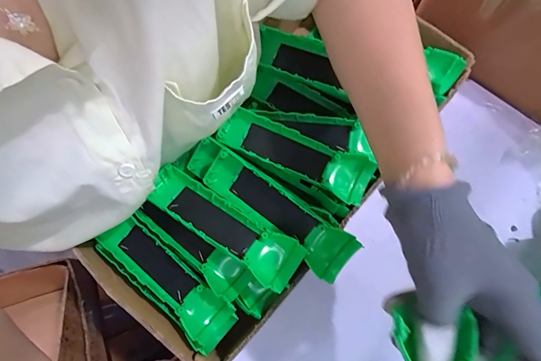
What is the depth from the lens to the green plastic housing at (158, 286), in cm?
35.2
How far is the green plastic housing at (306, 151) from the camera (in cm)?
35.5
